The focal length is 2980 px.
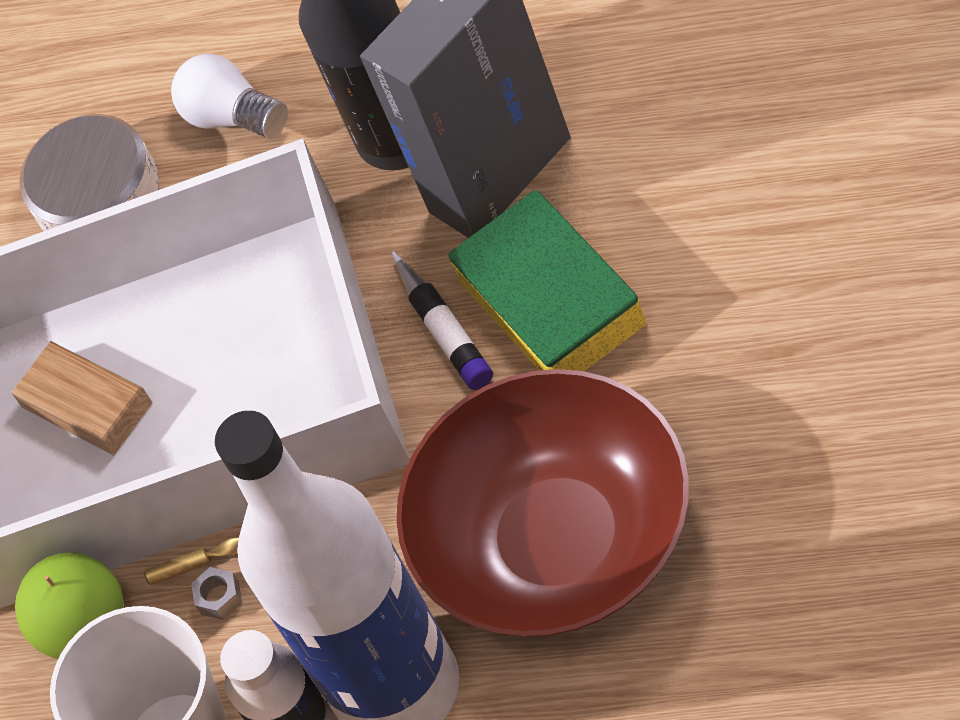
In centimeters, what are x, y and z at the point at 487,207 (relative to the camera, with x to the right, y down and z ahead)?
(0.5, -9.4, 184.1)

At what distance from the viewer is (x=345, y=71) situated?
1802mm

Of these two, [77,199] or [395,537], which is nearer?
[395,537]

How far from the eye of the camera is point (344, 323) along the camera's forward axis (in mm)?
1840

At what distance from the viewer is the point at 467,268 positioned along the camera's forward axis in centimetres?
180.3

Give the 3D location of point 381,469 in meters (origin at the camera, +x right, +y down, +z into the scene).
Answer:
(-0.059, 0.065, 1.780)

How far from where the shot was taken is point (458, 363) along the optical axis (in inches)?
70.58

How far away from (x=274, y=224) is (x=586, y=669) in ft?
1.231

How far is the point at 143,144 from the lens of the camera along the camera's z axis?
190.9 cm

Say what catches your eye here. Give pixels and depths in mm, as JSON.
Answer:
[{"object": "box", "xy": [467, 104], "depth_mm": 1764}, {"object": "nut", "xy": [212, 582], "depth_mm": 1765}]

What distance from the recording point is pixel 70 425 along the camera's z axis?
182.7 cm

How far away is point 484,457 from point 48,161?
1.218 feet

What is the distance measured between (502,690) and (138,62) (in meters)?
0.539

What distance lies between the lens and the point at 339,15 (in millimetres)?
1769

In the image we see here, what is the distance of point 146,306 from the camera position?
1.880 m

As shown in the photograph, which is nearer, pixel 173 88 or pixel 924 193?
pixel 924 193

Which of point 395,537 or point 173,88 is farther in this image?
point 173,88

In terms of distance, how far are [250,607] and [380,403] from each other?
0.148 meters
